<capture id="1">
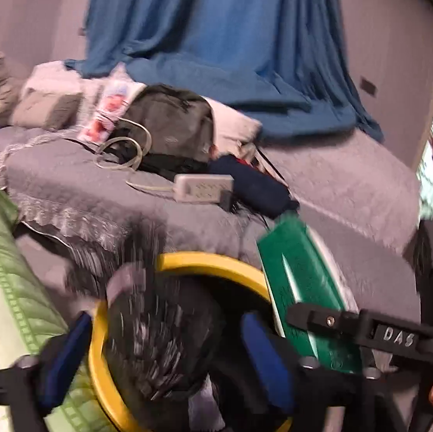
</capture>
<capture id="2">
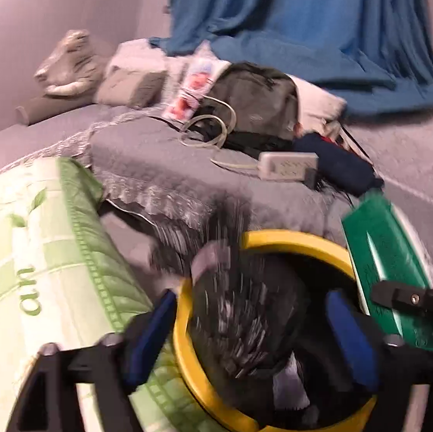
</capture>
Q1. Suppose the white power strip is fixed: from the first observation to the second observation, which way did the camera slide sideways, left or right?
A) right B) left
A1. B

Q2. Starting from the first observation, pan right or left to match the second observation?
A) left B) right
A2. A

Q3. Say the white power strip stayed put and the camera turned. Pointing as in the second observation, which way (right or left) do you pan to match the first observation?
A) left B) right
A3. B

